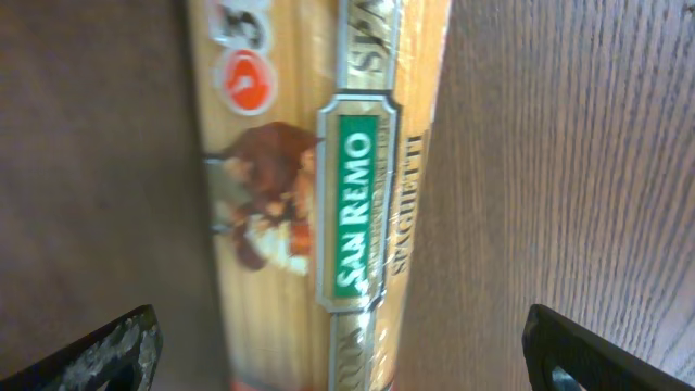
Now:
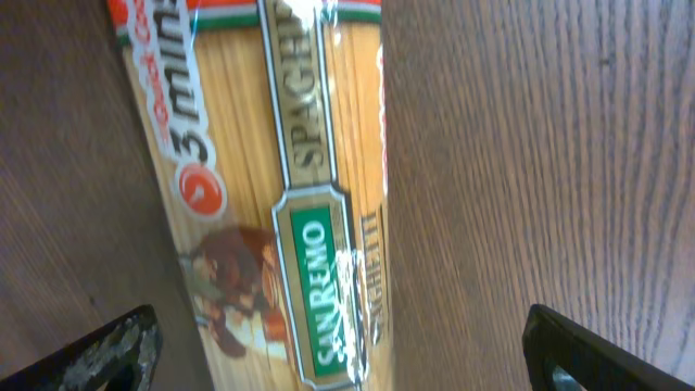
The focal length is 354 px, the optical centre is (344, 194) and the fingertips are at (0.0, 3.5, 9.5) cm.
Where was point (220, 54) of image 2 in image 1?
out of view
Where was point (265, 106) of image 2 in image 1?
out of view
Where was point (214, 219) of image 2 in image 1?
[255, 116]
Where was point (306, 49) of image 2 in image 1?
out of view
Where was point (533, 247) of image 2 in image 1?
[566, 201]
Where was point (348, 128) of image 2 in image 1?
[412, 36]
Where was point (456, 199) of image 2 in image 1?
[499, 141]
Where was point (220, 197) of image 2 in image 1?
[267, 90]
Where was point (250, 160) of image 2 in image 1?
[304, 52]
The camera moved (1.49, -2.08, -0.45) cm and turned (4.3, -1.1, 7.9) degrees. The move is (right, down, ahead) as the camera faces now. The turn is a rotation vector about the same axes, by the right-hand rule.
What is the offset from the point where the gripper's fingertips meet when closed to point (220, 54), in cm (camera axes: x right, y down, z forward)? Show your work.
Match in image 1: out of view, so can't triangulate
Estimated depth ≈ 9.8 cm
Right of the camera = (x - centre x) * depth / focal length = (220 - 344) * 9.8 / 354 = -3.4 cm
Down from the camera = (y - centre y) * depth / focal length = (54 - 194) * 9.8 / 354 = -3.9 cm
From the fingertips = (right, down, depth) - fingertips = (-3.4, -3.9, 9.8) - (0.0, 3.5, 9.5) = (-3.4, -7.4, 0.3) cm
Would the fingertips close on that exact spot? no
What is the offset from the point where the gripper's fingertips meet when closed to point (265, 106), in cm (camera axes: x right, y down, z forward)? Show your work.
Match in image 1: out of view, so can't triangulate
Estimated depth ≈ 10.4 cm
Right of the camera = (x - centre x) * depth / focal length = (265 - 344) * 10.4 / 354 = -2.3 cm
Down from the camera = (y - centre y) * depth / focal length = (106 - 194) * 10.4 / 354 = -2.6 cm
From the fingertips = (right, down, depth) - fingertips = (-2.3, -2.6, 10.4) - (0.0, 3.5, 9.5) = (-2.3, -6.1, 0.9) cm
Would the fingertips close on that exact spot? no
